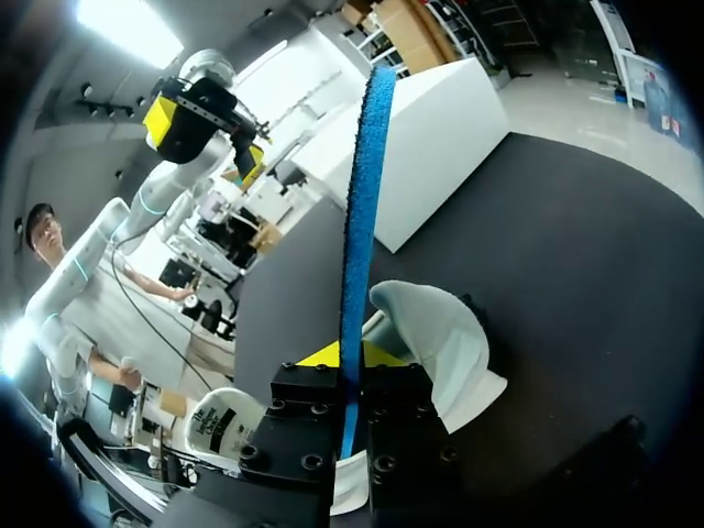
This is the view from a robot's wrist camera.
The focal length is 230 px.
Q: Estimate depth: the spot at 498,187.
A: It's 25.2 cm away.
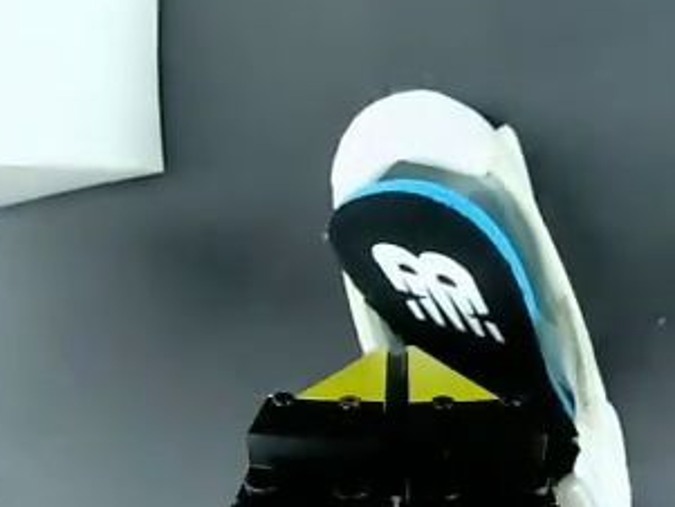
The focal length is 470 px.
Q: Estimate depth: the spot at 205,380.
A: It's 29.6 cm away.
